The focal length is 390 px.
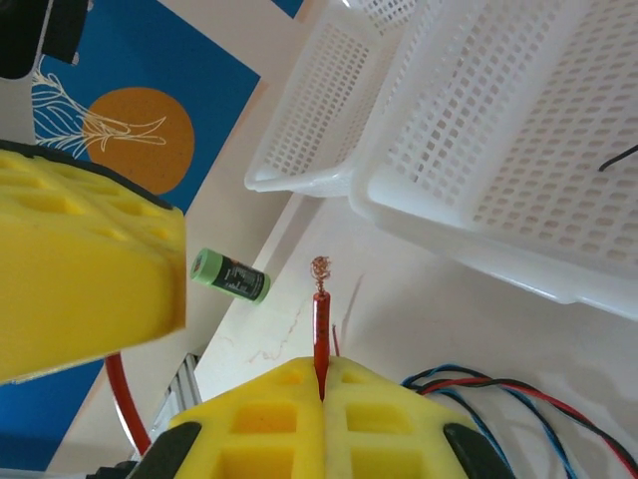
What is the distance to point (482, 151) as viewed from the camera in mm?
348

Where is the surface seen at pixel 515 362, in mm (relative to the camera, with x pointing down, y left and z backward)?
(84, -136, -266)

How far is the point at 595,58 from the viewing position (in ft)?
1.02

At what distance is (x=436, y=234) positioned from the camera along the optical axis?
0.753ft

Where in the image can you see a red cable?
[320, 330]

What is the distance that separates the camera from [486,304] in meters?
0.30

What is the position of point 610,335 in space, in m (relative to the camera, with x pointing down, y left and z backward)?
(0.057, -0.174, -0.230)

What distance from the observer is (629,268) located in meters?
0.23

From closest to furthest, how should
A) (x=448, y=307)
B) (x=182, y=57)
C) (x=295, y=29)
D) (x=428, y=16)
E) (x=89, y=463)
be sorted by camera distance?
(x=448, y=307) < (x=428, y=16) < (x=182, y=57) < (x=295, y=29) < (x=89, y=463)

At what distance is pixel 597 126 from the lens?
28.5 cm

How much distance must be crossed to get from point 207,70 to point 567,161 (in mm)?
520

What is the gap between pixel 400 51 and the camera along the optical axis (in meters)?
0.36

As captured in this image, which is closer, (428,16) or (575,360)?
(575,360)

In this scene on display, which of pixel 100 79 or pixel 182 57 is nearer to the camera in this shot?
pixel 100 79

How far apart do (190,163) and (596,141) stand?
1.765ft

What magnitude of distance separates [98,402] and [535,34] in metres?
0.81

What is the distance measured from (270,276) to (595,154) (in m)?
0.43

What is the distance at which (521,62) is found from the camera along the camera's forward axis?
349 mm

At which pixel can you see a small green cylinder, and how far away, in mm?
(228, 276), 550 mm
